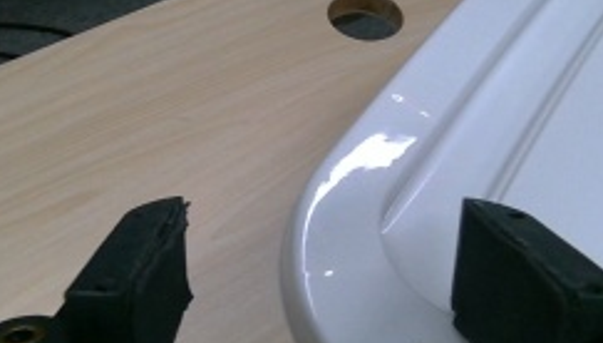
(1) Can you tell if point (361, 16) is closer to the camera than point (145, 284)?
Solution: no
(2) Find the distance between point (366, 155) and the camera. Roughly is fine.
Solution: ~15 centimetres
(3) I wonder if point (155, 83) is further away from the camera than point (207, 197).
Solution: yes
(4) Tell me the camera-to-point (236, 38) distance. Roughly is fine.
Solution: ~35 centimetres
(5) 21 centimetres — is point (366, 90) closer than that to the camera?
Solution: no
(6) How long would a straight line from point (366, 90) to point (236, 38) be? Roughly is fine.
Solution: ~9 centimetres
